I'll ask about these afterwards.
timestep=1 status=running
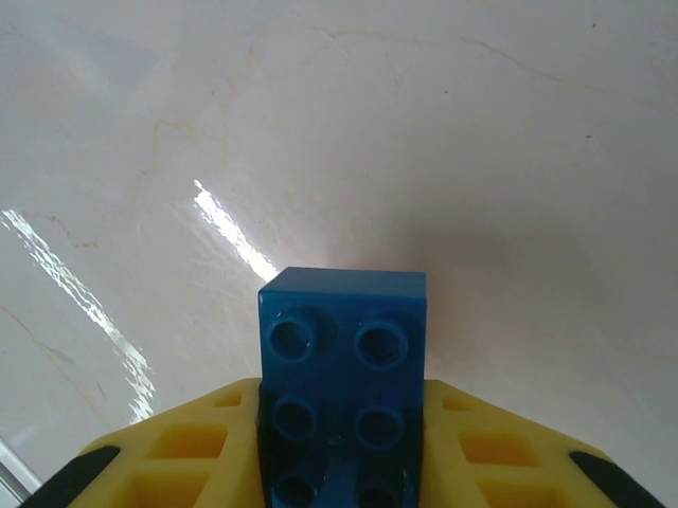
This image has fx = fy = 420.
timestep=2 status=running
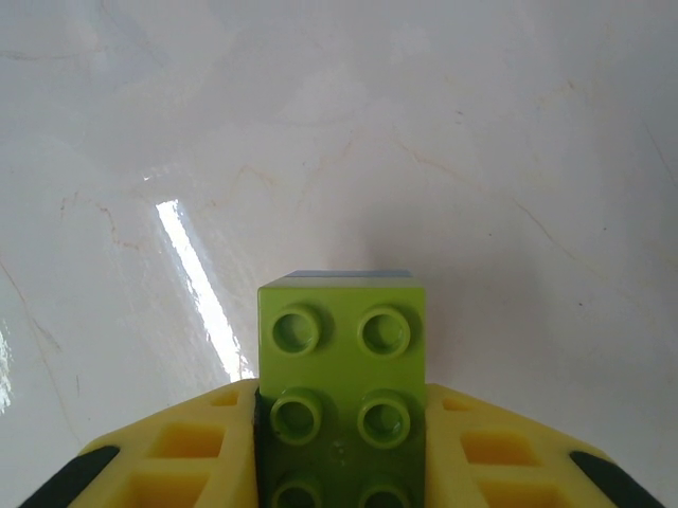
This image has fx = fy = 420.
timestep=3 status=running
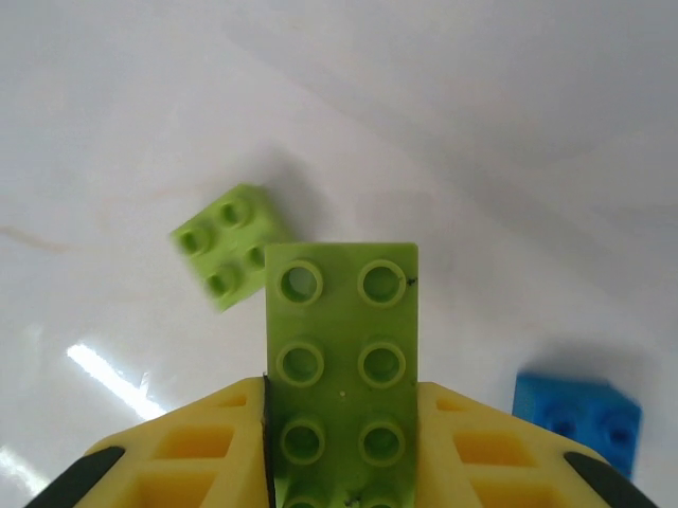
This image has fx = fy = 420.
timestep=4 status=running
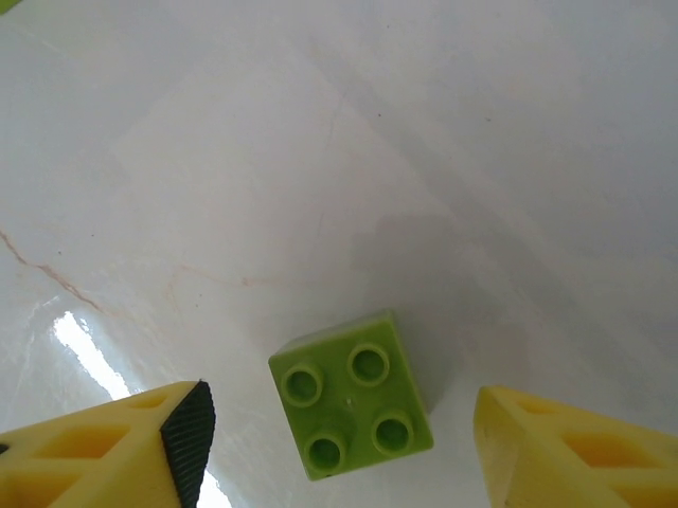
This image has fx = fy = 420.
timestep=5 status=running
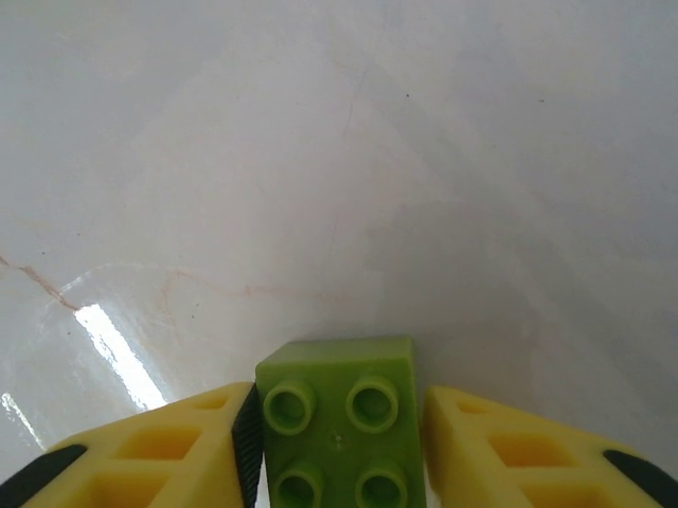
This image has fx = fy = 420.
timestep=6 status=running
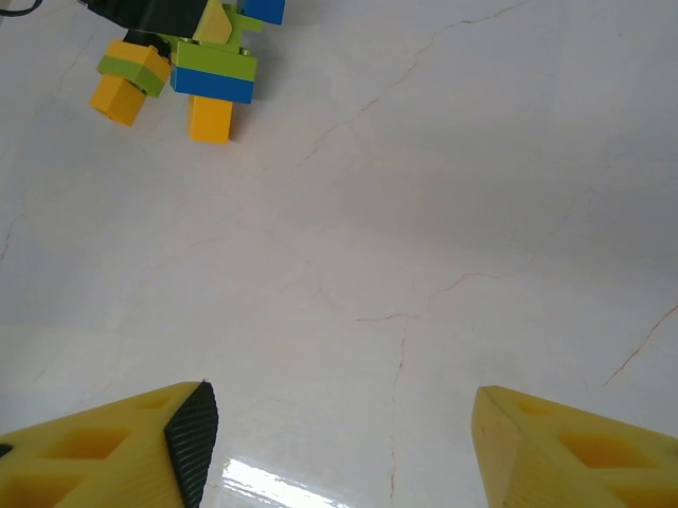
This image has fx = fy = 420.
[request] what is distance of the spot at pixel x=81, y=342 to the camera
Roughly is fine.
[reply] 15 in
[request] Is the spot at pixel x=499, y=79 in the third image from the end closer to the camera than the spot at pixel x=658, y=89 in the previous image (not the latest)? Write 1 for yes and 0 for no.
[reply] 0
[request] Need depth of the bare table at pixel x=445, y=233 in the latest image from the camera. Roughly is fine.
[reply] 12 in
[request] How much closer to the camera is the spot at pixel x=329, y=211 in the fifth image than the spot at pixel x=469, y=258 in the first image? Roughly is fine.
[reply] 1 in
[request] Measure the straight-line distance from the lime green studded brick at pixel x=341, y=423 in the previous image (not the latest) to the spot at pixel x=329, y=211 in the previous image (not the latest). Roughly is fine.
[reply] 2 in
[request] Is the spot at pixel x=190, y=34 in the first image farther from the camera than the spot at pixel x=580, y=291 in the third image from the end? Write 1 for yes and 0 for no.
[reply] 1
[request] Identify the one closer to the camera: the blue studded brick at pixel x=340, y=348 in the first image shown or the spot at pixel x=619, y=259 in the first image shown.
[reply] the blue studded brick at pixel x=340, y=348 in the first image shown
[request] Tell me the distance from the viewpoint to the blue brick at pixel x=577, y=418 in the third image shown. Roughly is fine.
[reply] 5 in
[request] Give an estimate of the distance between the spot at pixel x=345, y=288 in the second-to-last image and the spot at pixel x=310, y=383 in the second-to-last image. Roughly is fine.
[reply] 1 in
